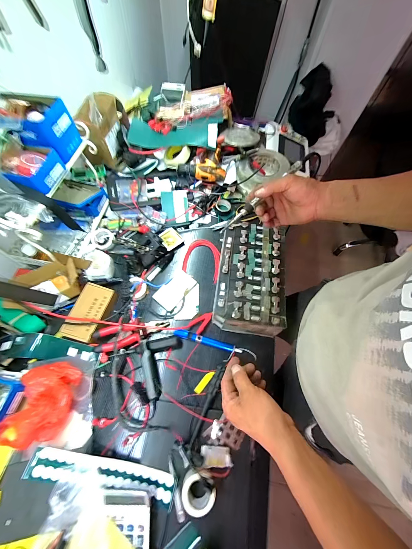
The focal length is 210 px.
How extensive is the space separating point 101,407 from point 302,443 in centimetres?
46.0

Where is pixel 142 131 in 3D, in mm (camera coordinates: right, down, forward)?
(-247, -558, 838)

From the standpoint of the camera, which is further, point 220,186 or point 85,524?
point 220,186

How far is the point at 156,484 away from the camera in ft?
1.47

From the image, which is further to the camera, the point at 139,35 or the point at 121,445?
the point at 139,35

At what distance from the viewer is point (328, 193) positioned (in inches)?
15.19

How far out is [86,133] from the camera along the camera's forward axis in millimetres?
565

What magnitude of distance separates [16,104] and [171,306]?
570 mm

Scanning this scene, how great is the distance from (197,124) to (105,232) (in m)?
0.58

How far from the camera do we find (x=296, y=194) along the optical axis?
0.40 metres

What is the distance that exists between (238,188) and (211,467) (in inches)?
32.85

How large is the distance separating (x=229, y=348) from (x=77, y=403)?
387 millimetres

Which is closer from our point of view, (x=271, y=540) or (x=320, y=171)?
(x=271, y=540)

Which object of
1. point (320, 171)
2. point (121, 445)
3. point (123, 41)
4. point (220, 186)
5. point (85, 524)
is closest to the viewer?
point (85, 524)

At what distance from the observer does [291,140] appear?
108.3 cm

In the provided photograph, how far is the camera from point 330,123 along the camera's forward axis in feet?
4.10

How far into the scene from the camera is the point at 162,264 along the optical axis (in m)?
0.69

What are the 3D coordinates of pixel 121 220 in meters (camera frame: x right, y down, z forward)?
(-0.293, -0.188, 0.743)

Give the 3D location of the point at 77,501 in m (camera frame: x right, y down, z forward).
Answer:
(-0.239, 0.421, 0.397)

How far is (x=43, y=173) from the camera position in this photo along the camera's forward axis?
0.47 meters

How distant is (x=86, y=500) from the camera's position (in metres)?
0.41

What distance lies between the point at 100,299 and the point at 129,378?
223 mm

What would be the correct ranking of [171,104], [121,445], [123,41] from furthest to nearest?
[123,41], [171,104], [121,445]
